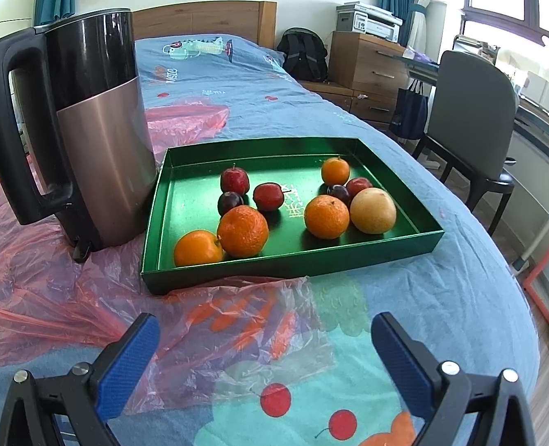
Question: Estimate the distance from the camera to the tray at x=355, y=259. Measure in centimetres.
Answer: 21.7 cm

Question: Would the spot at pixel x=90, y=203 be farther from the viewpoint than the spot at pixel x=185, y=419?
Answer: Yes

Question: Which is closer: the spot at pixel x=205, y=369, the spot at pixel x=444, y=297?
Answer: The spot at pixel x=205, y=369

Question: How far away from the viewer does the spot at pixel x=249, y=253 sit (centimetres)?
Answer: 21.0 cm

